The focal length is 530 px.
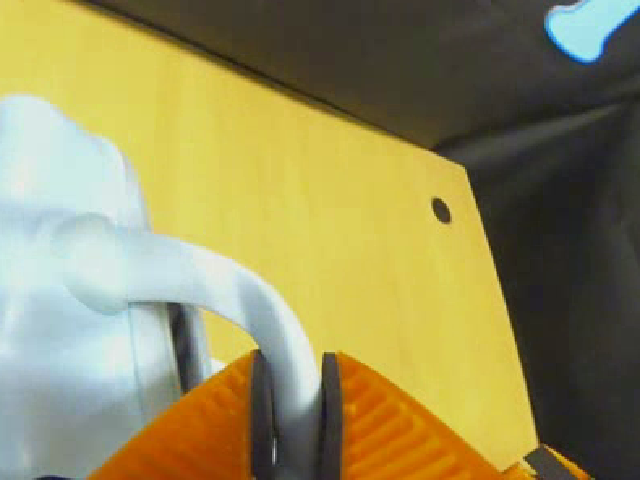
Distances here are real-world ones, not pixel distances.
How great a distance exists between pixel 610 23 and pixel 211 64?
0.518 metres

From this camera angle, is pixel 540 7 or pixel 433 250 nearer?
pixel 540 7

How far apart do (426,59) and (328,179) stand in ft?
0.726

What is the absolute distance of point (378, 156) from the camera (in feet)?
2.574

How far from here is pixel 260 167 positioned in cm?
61.2

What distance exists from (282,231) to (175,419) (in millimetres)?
484

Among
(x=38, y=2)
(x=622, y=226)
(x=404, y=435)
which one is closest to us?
(x=404, y=435)

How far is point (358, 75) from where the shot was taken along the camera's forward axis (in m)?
0.641

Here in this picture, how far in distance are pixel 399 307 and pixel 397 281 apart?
4.3 cm

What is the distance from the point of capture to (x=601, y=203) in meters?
0.705

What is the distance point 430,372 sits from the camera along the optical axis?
2.138 ft

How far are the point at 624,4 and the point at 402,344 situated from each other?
0.547 m

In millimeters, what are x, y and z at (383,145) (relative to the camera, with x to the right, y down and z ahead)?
(101, -169, 804)

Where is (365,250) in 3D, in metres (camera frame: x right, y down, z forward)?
(0.059, 0.017, 0.670)

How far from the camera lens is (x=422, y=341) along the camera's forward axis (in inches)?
26.24

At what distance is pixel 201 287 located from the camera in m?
0.144

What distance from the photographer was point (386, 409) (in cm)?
12.1

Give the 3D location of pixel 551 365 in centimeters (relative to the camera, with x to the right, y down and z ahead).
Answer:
(40.7, 26.9, 84.0)

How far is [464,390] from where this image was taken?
678 millimetres

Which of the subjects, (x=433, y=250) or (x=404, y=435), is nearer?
(x=404, y=435)

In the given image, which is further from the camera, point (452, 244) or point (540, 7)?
point (452, 244)

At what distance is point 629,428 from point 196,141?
88.0cm

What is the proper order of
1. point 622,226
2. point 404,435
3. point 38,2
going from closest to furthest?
point 404,435 → point 38,2 → point 622,226
